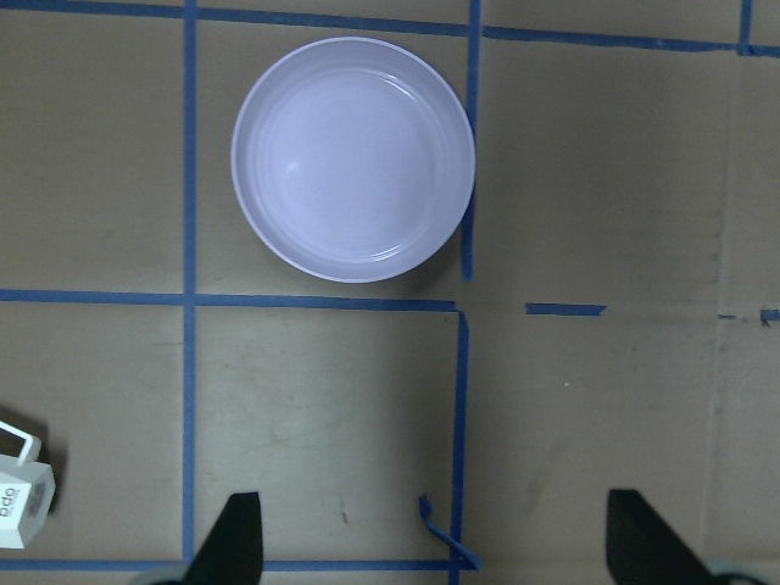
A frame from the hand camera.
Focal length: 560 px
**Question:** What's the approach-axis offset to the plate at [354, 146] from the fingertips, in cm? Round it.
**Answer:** 35 cm.

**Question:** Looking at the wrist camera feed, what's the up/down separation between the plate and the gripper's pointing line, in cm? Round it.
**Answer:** Up: 15 cm.

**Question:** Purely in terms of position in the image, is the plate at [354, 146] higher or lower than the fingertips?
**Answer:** Higher.

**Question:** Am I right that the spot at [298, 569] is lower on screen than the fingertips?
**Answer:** Yes.

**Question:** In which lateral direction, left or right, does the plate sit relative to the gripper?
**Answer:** Left.

